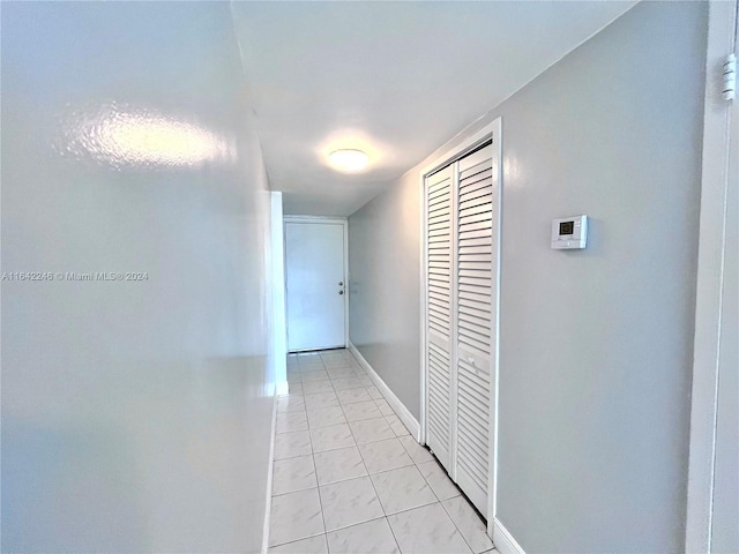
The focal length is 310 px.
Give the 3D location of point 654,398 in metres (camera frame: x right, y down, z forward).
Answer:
(0.76, 0.32, 0.83)

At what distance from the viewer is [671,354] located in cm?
79

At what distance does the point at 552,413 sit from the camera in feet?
3.77

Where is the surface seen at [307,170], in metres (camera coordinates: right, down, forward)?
(-0.46, -0.80, 2.35)

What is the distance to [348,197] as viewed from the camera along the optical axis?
10.8ft

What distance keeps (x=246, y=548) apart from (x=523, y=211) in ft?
5.06

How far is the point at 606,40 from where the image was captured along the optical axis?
3.04 ft

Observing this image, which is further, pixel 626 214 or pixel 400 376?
pixel 400 376

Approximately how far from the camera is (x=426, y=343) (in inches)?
87.0

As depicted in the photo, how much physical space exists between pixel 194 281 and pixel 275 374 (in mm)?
2679

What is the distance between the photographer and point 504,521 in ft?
4.66

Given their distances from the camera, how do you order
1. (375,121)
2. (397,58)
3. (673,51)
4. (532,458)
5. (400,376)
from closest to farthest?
1. (673,51)
2. (397,58)
3. (532,458)
4. (375,121)
5. (400,376)

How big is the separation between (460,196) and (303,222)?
3.19 metres

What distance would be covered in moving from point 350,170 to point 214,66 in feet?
5.21

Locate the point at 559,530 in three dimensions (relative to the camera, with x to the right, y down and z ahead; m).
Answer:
(0.69, 0.92, 1.14)

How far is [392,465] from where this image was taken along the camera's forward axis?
6.74 ft

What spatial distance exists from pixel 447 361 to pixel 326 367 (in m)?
2.35

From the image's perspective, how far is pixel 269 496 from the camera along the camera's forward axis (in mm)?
1749

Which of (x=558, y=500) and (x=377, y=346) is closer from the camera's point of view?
(x=558, y=500)

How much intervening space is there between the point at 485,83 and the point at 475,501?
6.60 ft

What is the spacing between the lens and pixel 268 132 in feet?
5.42

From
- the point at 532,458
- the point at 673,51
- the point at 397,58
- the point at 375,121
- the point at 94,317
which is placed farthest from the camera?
the point at 375,121

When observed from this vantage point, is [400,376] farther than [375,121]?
Yes
